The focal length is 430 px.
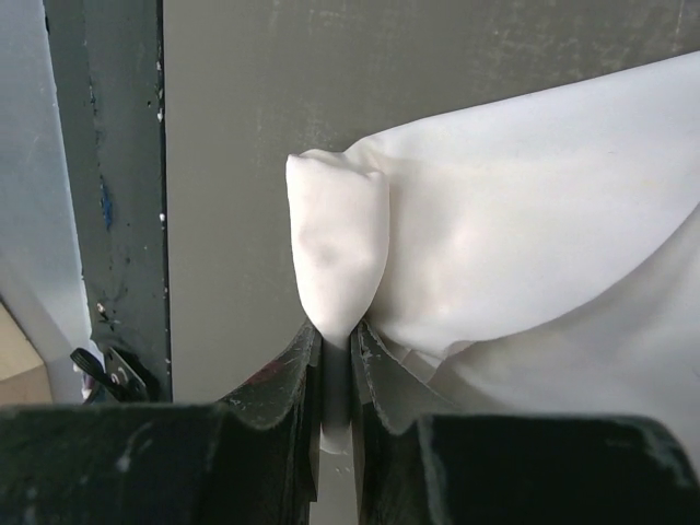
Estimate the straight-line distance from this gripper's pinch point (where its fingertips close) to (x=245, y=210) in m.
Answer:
0.069

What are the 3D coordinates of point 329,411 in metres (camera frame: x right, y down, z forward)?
(-0.006, 0.042, 0.124)

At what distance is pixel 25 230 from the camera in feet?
1.326

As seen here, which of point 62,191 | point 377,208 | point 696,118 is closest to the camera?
point 696,118

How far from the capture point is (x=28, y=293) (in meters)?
0.466

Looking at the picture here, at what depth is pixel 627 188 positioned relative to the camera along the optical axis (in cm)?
8.9

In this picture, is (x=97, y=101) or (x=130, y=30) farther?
(x=97, y=101)

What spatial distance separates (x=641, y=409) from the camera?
3.98 inches

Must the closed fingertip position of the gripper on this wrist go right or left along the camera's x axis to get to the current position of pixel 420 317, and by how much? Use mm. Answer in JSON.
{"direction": "right", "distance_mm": 24}

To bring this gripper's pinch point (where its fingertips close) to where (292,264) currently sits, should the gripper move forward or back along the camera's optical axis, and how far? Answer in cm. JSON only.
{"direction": "forward", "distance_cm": 2.3}

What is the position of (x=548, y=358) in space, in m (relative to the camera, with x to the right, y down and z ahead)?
(0.053, 0.024, 0.113)

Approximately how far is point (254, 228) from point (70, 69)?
0.168 metres

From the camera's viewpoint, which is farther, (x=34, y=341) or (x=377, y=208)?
(x=34, y=341)

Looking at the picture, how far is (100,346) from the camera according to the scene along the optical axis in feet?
1.105

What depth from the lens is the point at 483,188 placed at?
10.7cm

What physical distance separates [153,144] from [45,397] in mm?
477

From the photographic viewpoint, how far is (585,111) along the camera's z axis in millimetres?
89

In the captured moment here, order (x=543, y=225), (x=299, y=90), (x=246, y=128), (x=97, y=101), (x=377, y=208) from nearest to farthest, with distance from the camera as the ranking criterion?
1. (x=543, y=225)
2. (x=377, y=208)
3. (x=299, y=90)
4. (x=246, y=128)
5. (x=97, y=101)

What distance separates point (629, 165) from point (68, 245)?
37.2 centimetres

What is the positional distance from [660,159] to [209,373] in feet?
0.759

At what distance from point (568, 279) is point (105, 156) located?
0.255 m

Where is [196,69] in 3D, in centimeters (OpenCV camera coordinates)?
(-6.5, -8.3, 17.9)

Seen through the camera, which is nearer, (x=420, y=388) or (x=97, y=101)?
(x=420, y=388)

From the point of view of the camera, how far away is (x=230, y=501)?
0.036 metres

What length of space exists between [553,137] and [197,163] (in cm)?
15.6

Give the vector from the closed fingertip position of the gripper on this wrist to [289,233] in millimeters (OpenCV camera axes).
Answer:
(-20, -33, 19)

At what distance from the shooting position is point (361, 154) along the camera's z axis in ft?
0.420
